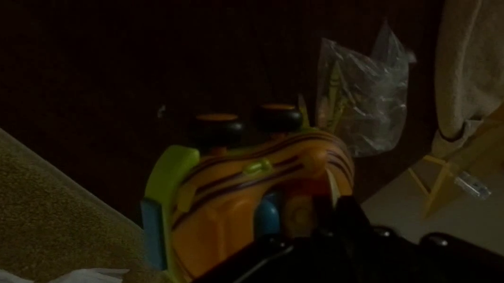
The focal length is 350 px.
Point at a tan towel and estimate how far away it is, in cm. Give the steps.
Position in the image: (48, 232)
Endpoints: (17, 275), (80, 187)
Apparent size = sqrt((80 - 17)**2 + (275 - 187)**2) = 108 px
True size ~ 8.6 cm
Depth = focal length * true size / apparent size = 350 * 8.6 / 108 = 27.9 cm
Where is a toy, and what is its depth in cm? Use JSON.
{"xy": [227, 197], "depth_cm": 14.2}
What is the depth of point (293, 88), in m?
0.327
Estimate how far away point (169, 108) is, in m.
0.262
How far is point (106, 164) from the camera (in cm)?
26.3
